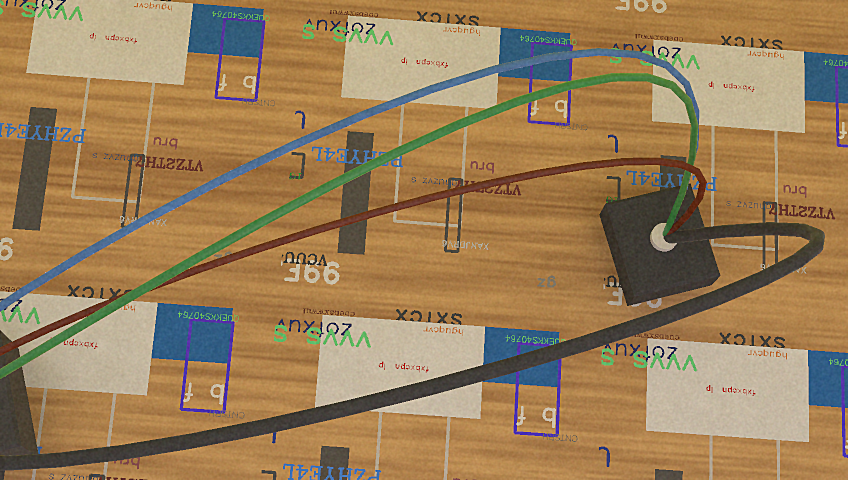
Can you tell how far point [98, 455] is from the camera?
[A] 25.1 centimetres
[B] 109.1 centimetres
[C] 41.0 centimetres
[D] 66.9 centimetres
[D] 66.9 centimetres
Can you tell how far point [525, 318] is from the camera?
[A] 85.1 centimetres
[B] 45.5 centimetres
[C] 24.3 centimetres
[D] 159.2 centimetres
[A] 85.1 centimetres
Can you tell how far point [49, 260] is from the camera?
[A] 84.7 centimetres
[B] 308.5 centimetres
[C] 161.6 centimetres
[D] 588.8 centimetres
[A] 84.7 centimetres
Can you tell how far point [27, 463] is from the camera?
[A] 31.9 centimetres
[B] 68.4 centimetres
[B] 68.4 centimetres
Can you tell how far point [667, 161] is from the camera?
[A] 72.9 centimetres
[B] 131.3 centimetres
[A] 72.9 centimetres
